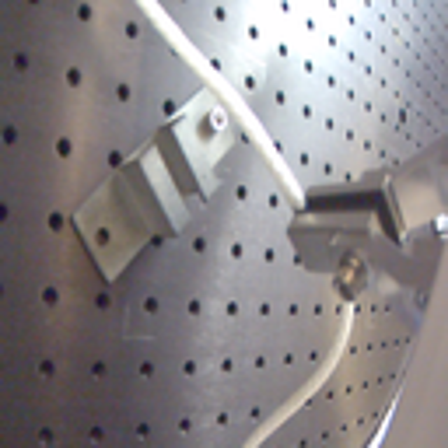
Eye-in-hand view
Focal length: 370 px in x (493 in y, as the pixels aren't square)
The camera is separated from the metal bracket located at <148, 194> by 15.1 cm.
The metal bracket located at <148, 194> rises 2.8 cm from the table.
